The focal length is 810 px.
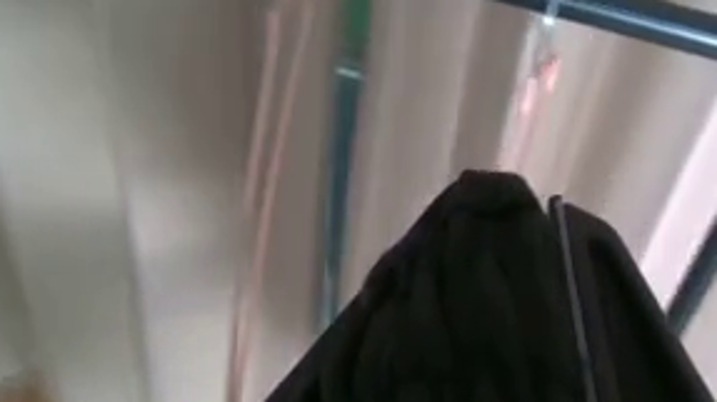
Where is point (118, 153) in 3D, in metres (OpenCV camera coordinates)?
(-0.274, -0.053, 0.997)

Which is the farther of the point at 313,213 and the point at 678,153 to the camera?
the point at 313,213

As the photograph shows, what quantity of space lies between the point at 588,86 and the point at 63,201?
72.5 cm

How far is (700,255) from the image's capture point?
50.9 cm

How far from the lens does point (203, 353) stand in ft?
4.236

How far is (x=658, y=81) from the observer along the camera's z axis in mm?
749

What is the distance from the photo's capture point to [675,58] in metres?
0.718

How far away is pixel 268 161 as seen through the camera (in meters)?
0.967

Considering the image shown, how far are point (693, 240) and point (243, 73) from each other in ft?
1.719

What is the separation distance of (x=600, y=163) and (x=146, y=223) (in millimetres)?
569

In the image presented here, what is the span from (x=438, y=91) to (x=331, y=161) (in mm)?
146

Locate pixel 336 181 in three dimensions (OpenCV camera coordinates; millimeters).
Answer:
(-23, -22, 930)

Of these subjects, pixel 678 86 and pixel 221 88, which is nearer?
pixel 678 86

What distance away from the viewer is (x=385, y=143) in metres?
0.855

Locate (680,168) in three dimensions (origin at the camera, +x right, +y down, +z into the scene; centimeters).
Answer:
(31.4, -3.3, 76.9)

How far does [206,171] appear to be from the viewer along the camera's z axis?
104.1 centimetres

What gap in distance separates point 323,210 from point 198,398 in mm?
558

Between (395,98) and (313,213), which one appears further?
(313,213)

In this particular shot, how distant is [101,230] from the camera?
1.206 meters

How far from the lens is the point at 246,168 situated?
105.0cm

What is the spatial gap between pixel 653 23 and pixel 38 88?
80.8cm
